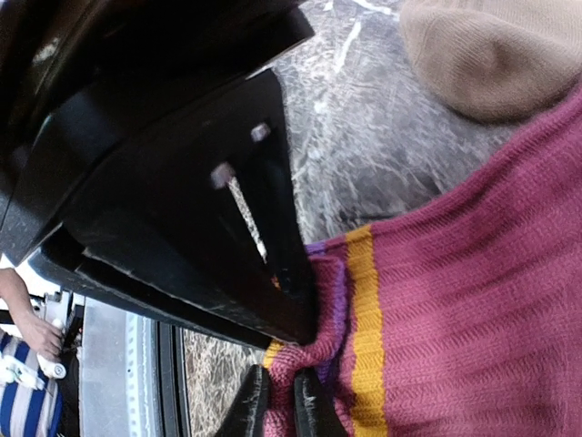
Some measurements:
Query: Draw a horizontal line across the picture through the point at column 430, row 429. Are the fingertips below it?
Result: No.
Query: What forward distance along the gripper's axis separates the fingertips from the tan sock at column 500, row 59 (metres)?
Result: Approx. 0.013 m.
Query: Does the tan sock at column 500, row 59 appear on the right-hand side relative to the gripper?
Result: yes
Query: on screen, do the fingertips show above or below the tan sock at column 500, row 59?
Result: Below.
